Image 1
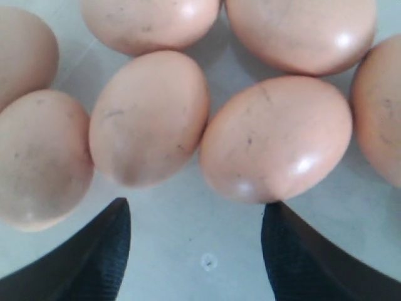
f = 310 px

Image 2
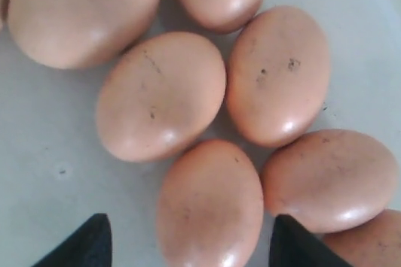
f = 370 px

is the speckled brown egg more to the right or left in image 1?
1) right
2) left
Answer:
1) right
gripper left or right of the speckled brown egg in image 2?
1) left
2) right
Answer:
1) left
